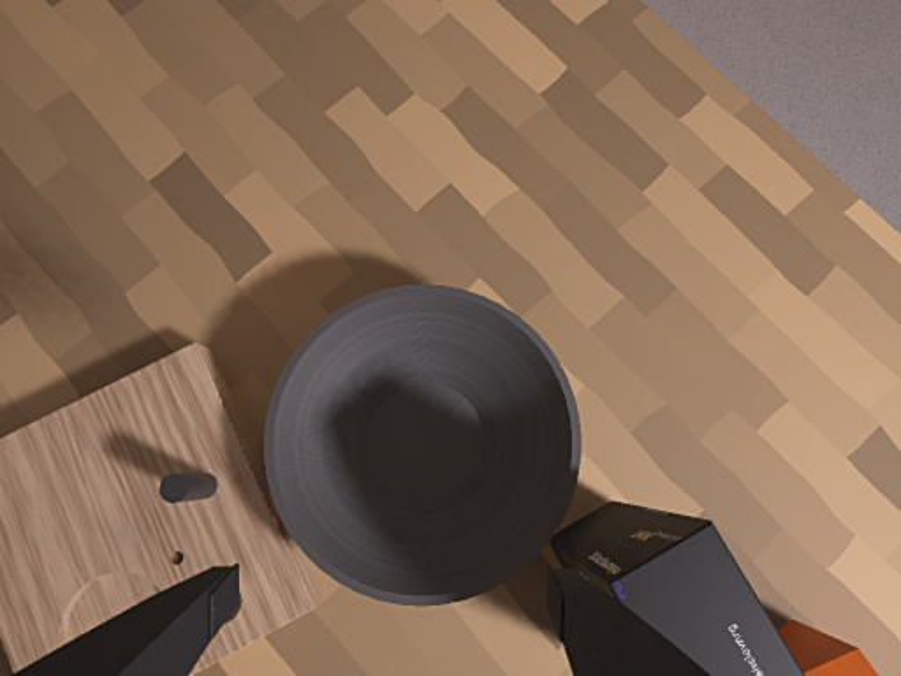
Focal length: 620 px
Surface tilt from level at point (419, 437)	0 degrees
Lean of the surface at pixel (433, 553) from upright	44 degrees
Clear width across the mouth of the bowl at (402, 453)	11.9 cm
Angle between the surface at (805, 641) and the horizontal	90 degrees
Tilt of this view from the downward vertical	12 degrees
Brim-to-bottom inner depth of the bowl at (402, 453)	3.5 cm
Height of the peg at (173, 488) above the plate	3.0 cm
